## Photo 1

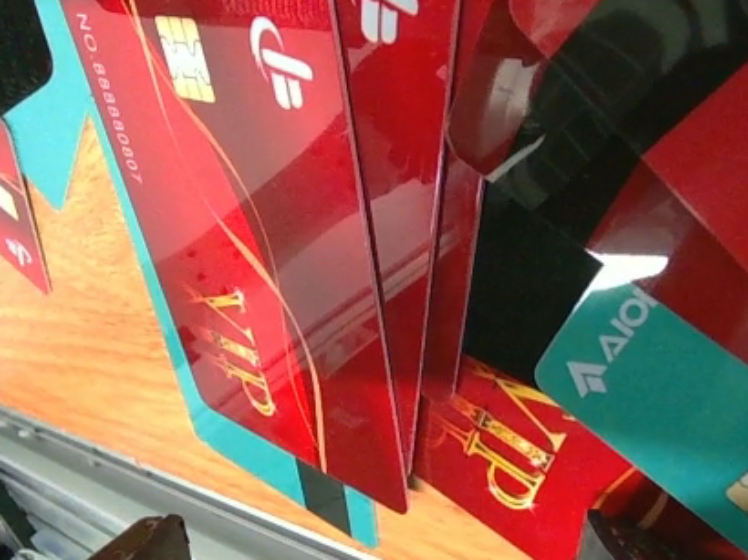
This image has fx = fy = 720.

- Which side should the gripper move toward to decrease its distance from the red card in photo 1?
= left
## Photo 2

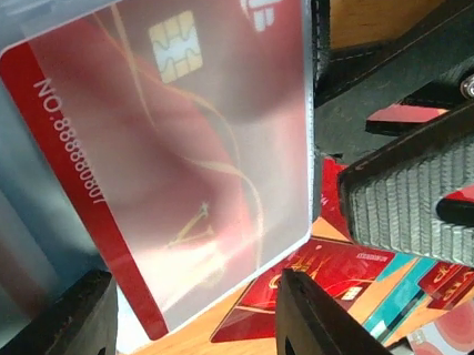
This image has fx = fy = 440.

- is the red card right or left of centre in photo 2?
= left
